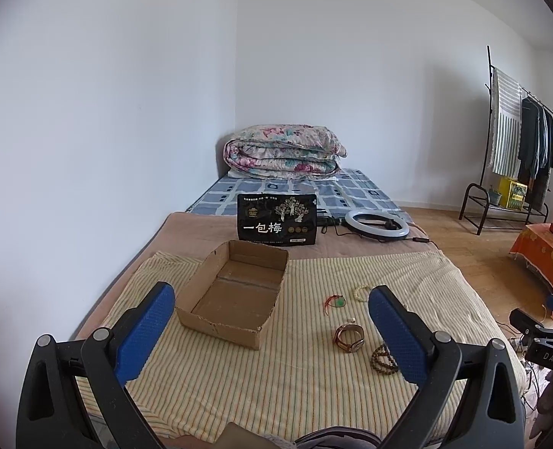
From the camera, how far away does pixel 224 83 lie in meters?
1.32

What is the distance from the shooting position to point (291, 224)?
0.69 m

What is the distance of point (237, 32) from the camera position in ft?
4.57

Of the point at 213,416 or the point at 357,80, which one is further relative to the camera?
the point at 357,80

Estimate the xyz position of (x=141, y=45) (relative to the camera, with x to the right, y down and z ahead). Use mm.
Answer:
(-396, -530, 453)

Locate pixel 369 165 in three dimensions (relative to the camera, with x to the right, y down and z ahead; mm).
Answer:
(784, -494, 1831)

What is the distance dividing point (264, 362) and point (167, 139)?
77.0cm

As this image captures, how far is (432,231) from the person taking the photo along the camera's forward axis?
1.53 metres

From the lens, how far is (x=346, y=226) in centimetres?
82.4

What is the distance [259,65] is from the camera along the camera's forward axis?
1525 millimetres

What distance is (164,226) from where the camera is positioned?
2.497ft

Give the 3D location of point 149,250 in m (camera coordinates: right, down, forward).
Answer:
(-0.380, 0.079, 0.633)

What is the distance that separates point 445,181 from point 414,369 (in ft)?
7.92

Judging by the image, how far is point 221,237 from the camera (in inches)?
28.82

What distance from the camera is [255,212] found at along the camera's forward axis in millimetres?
685

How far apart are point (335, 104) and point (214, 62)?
0.99 meters

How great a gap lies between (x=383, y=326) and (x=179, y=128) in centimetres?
96.7

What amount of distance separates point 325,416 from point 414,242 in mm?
659

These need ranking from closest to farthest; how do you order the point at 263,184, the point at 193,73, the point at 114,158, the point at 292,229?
the point at 114,158
the point at 292,229
the point at 193,73
the point at 263,184

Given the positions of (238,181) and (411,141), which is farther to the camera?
(411,141)

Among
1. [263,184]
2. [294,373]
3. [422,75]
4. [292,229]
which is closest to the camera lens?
[294,373]

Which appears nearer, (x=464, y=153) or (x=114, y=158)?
(x=114, y=158)

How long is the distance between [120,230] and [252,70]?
160.2 centimetres
